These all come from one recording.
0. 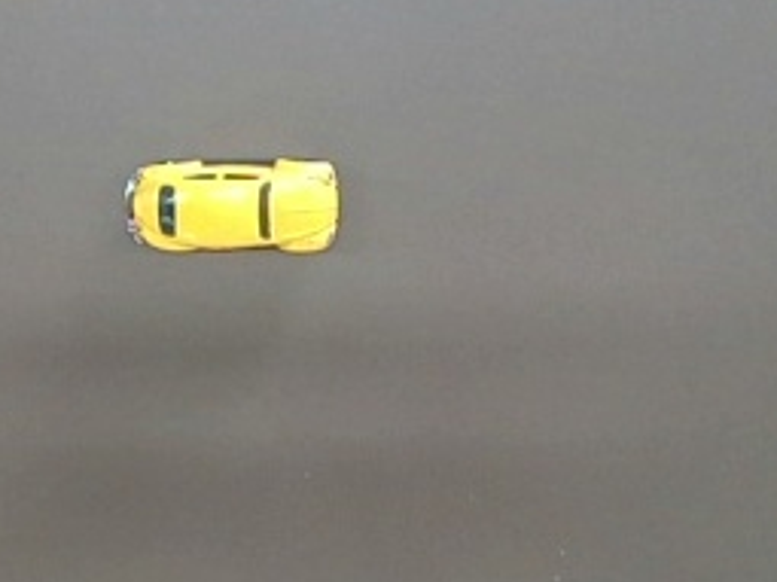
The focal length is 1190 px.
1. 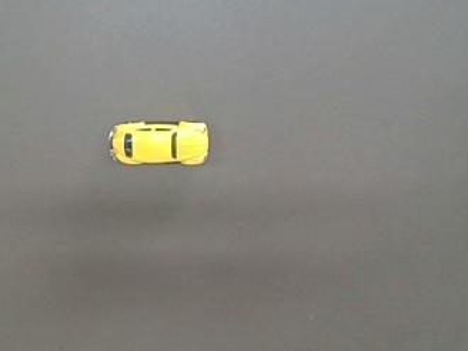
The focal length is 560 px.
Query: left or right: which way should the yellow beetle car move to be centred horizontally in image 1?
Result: right
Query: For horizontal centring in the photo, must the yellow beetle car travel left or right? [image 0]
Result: right
